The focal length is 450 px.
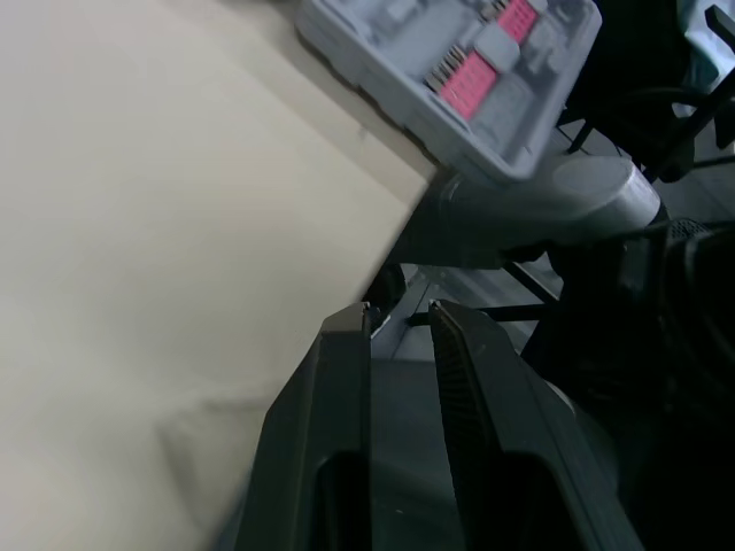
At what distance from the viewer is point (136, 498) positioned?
0.107 metres

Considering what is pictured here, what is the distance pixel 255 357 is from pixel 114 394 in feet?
0.121

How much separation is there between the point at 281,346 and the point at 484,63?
0.523 ft

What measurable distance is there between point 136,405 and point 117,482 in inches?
0.71

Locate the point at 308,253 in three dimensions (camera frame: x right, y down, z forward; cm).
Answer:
(-1.9, -0.9, 15.2)

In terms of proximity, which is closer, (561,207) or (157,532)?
(157,532)

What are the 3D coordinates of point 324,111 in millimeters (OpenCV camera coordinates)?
(-16, -66, 178)

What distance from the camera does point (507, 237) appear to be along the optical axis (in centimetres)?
41.2

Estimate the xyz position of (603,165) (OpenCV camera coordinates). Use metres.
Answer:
(0.197, -0.093, 0.367)

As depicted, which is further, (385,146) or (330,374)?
(385,146)

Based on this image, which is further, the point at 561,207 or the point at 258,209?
the point at 561,207

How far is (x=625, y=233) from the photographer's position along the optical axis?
336mm

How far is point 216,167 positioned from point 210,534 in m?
0.108

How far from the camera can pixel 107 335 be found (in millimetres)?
117

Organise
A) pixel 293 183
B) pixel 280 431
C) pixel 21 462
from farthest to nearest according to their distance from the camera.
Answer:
1. pixel 293 183
2. pixel 21 462
3. pixel 280 431

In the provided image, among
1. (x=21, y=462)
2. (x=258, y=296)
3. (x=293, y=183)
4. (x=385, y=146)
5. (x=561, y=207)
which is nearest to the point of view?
(x=21, y=462)

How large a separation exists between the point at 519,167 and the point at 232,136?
11.3 cm

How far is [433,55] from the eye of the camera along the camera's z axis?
0.680 feet

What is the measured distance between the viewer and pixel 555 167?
1.245ft

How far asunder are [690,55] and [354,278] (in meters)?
1.203

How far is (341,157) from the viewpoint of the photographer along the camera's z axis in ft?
0.569

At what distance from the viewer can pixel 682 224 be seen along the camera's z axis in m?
0.308

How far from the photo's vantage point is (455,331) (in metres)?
0.077
